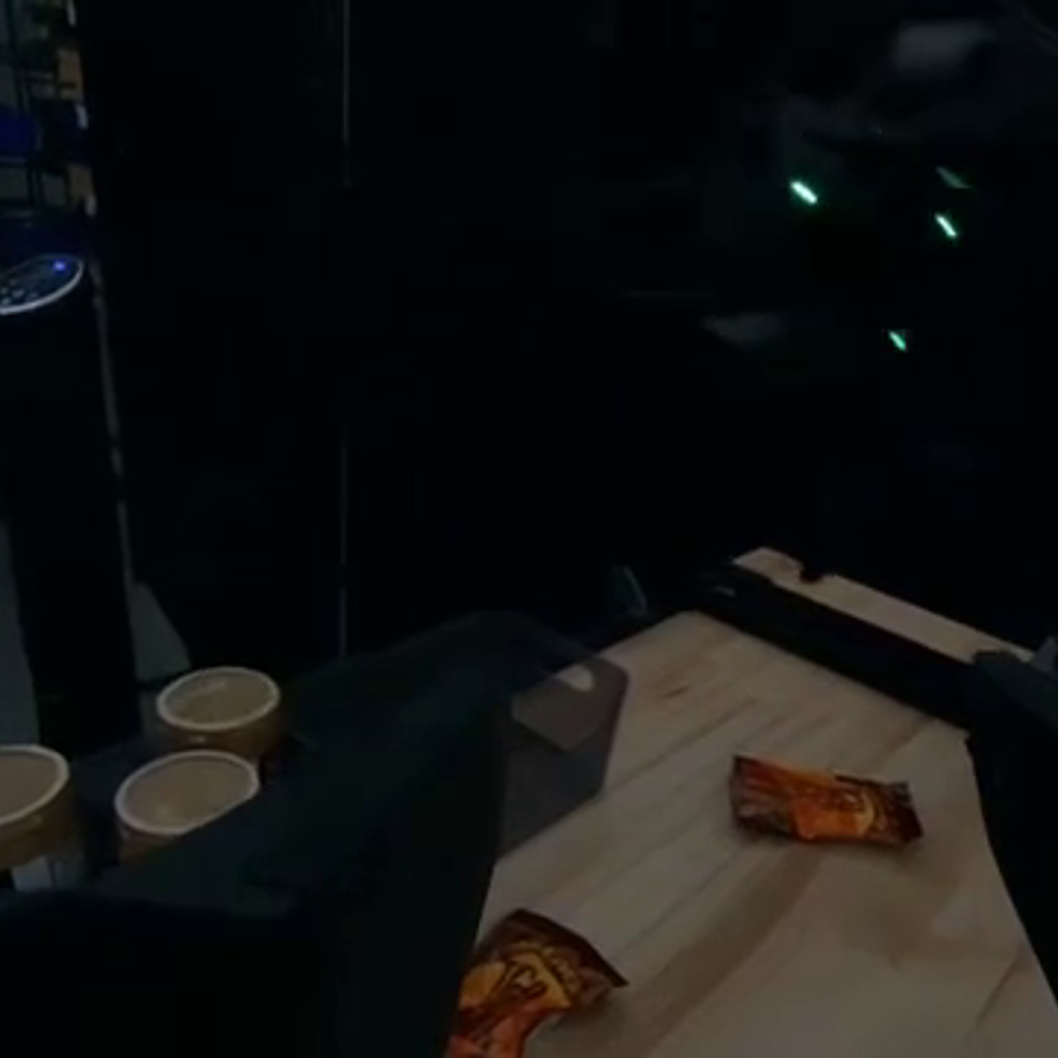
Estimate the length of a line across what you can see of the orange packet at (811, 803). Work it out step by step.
Actual size: about 12.7 cm
Edge pixels: (729, 790), (917, 822)
Apparent size = sqrt((917 - 729)^2 + (822 - 790)^2) = 191 px
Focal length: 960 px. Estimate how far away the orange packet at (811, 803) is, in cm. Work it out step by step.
Distance = focal length * actual size / apparent size = 960 * 12.7 / 191 = 63.8 cm
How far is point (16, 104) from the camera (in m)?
3.81
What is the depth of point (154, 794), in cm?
41.1
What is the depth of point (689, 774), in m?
0.66
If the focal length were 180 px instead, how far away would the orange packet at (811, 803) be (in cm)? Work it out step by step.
Distance = focal length * actual size / apparent size = 180 * 12.7 / 191 = 12.0 cm
